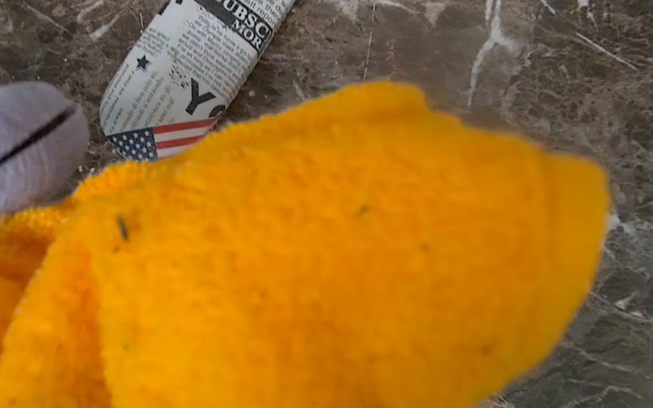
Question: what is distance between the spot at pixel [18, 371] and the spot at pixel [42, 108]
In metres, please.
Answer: 0.06 m.

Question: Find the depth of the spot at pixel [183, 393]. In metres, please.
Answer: 0.06 m.

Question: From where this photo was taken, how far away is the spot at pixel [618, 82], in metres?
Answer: 0.31 m.

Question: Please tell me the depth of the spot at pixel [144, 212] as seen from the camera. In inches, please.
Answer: 3 in.

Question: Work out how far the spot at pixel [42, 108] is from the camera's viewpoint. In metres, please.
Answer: 0.10 m.

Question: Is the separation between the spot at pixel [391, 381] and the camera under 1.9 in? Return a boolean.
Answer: False

